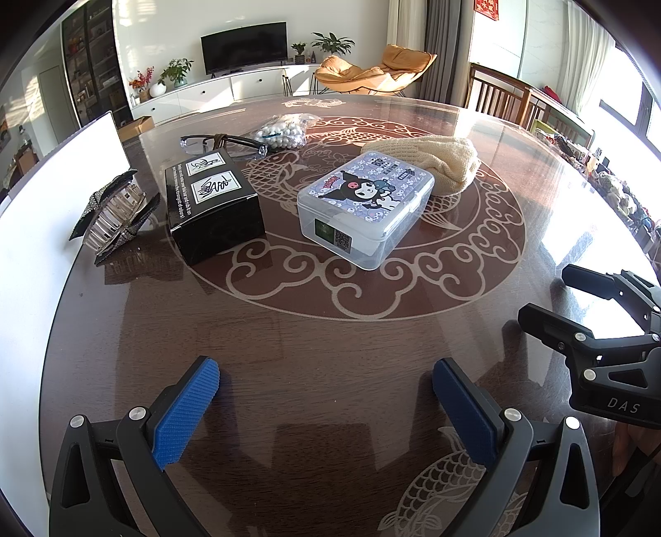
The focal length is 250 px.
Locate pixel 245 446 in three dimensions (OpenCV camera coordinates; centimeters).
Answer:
(-3.5, 7.0, 9.2)

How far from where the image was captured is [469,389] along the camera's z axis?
0.08 meters

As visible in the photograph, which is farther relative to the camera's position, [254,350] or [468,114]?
[468,114]

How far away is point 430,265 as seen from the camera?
0.495ft

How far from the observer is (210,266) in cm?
15.1

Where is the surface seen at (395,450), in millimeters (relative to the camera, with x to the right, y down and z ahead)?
(31, 72, 91)

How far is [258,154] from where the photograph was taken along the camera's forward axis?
23.6cm

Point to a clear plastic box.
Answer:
(366, 207)

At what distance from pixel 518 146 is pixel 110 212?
0.64 m

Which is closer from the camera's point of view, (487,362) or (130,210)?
(487,362)

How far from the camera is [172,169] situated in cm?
16.8

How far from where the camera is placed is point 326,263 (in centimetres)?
15.1

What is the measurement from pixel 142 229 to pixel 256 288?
0.14m

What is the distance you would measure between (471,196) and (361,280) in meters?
0.15

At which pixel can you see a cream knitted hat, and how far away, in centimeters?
(430, 159), 16.6 centimeters

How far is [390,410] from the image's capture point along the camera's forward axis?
102 mm

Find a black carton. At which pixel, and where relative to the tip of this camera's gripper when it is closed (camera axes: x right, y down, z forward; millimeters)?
[213, 205], offset (-64, -82, 1)

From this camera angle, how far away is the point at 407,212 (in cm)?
13.8

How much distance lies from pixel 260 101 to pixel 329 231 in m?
0.46

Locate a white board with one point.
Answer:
(50, 186)
